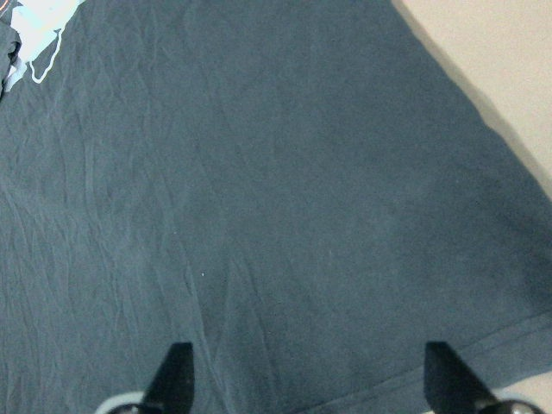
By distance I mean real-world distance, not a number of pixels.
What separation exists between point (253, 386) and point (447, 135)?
0.629 feet

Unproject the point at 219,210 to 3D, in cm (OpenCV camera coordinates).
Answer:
(-4.2, 0.3, 29.5)

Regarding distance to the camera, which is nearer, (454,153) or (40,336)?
(454,153)

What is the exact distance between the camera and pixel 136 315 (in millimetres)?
323

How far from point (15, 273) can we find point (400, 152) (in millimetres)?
436

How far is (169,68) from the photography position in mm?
364

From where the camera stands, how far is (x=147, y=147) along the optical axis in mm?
359

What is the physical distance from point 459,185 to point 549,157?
0.04m

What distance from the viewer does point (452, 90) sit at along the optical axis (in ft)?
0.72

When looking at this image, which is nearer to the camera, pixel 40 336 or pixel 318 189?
pixel 318 189

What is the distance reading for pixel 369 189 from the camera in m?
0.23

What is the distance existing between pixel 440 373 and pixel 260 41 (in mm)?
265

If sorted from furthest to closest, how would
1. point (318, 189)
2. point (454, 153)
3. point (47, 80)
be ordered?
1. point (47, 80)
2. point (318, 189)
3. point (454, 153)

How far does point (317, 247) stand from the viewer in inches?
9.66

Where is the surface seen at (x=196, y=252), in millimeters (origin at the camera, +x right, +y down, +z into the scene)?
(-60, 35, 298)

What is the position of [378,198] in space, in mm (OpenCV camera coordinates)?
(59, -4, 230)

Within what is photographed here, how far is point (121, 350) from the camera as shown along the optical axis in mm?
326

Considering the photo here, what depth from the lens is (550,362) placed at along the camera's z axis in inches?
6.94

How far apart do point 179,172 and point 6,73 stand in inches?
15.14

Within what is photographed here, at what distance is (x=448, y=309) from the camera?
201mm

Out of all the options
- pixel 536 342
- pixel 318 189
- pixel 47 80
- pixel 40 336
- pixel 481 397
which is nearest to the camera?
pixel 481 397

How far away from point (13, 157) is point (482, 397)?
56.4 cm
